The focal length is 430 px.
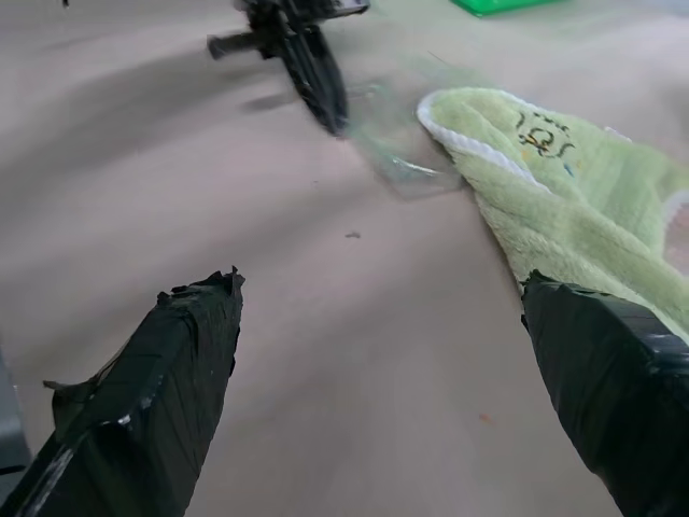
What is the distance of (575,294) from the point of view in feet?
0.266

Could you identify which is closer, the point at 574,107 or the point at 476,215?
the point at 476,215

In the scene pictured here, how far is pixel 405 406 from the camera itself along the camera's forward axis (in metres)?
0.172

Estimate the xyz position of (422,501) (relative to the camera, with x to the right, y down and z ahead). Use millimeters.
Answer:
(29, 86, 149)

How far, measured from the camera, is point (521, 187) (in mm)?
246

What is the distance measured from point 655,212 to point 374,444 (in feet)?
0.714

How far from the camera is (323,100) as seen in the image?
285mm

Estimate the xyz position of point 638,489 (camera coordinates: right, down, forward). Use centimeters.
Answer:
(4.5, 3.5, 6.3)

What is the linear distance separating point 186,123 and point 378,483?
236mm

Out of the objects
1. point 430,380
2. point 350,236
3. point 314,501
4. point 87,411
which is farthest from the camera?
point 350,236

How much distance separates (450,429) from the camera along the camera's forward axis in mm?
166

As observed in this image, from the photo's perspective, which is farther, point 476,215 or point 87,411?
point 476,215

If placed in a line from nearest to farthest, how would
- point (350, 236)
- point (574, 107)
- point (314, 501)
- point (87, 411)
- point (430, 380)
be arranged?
1. point (87, 411)
2. point (314, 501)
3. point (430, 380)
4. point (350, 236)
5. point (574, 107)

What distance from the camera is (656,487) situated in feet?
0.198

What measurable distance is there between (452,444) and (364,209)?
0.131 m

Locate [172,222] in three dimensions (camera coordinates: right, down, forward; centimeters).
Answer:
(-8.8, -1.8, 22.3)

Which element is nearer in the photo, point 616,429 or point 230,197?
point 616,429

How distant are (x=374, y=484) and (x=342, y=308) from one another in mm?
77

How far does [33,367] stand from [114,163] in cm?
12.6

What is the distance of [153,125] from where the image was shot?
27.0 cm

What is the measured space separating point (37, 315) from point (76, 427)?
161 mm

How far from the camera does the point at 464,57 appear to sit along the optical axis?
14.49 inches

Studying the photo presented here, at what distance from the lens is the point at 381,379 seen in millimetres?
179
